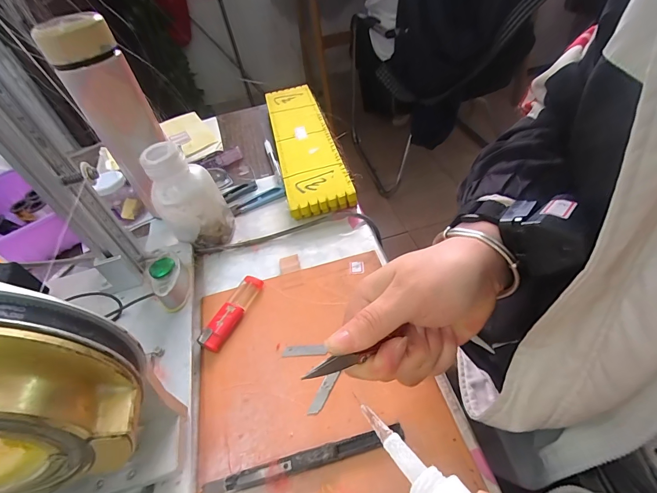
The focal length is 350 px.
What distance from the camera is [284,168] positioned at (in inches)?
18.29

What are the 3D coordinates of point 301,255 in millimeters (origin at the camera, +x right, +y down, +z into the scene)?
(-29, 10, 382)

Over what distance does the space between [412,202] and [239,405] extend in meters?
1.389

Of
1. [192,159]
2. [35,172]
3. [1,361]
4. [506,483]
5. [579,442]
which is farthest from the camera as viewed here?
[192,159]

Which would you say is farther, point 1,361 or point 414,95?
point 414,95

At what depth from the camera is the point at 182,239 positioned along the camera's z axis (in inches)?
15.49

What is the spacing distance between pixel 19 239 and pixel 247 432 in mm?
348

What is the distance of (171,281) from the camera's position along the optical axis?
1.048ft

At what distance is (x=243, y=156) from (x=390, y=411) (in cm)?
42.6

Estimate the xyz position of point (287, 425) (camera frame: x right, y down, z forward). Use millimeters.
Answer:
(-31, 136, 265)

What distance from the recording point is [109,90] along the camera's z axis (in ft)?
1.139

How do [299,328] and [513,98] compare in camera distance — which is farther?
[513,98]

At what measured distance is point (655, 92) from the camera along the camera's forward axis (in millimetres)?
135

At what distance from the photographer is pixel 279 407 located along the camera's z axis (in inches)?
10.78

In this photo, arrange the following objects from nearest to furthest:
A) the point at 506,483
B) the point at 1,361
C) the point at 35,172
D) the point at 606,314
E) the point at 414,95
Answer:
the point at 1,361 → the point at 606,314 → the point at 35,172 → the point at 506,483 → the point at 414,95

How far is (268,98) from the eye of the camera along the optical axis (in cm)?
62.0

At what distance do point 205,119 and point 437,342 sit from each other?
58.3cm

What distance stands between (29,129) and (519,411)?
0.401 meters

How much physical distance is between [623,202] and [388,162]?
66.40 inches

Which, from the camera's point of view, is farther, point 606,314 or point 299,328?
point 299,328

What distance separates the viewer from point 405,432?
24.7cm

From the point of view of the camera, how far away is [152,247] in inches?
17.30

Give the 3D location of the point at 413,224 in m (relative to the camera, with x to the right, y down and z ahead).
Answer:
(0.335, -0.085, 1.364)
